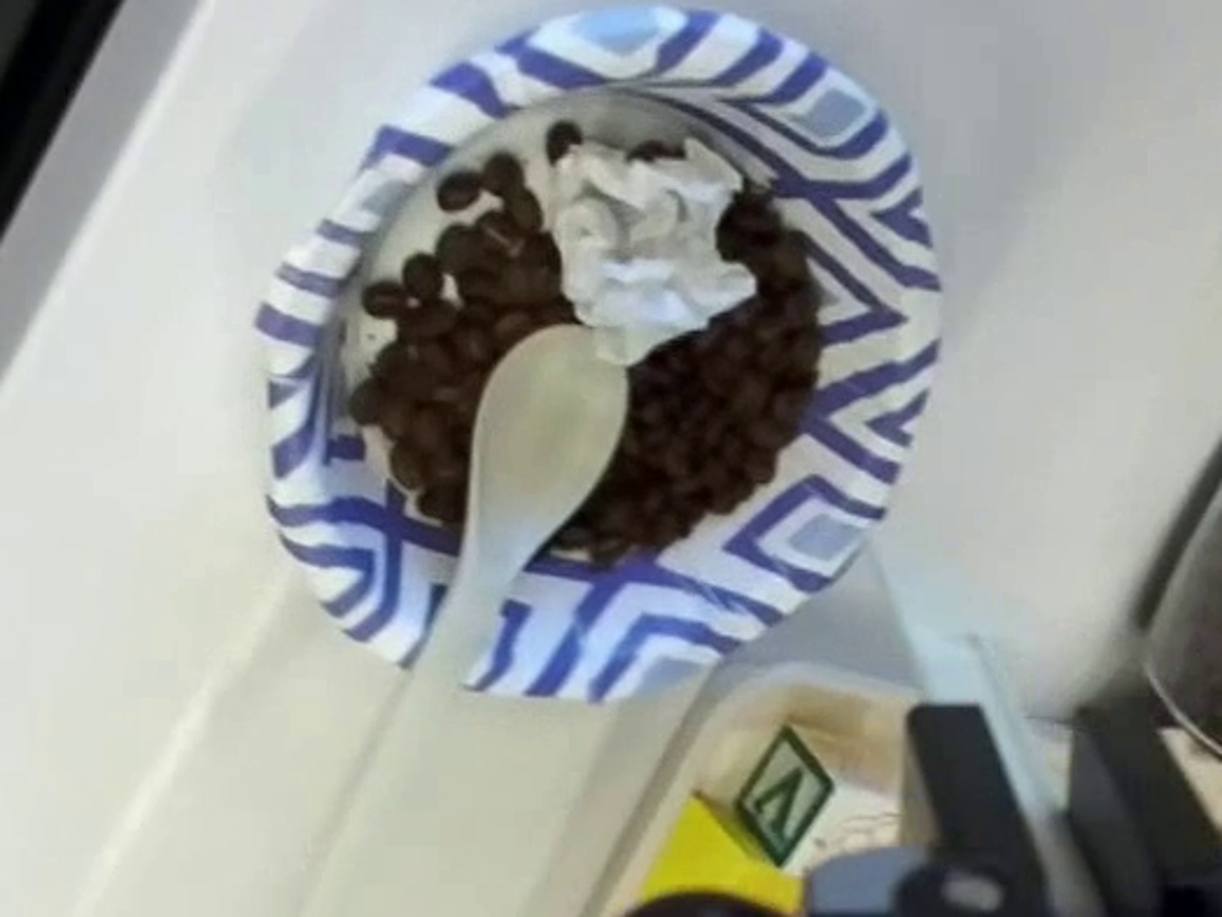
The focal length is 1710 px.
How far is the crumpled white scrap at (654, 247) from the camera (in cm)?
33.5
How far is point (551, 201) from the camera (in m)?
0.354
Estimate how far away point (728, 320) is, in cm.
37.7
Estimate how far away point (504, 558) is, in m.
0.368
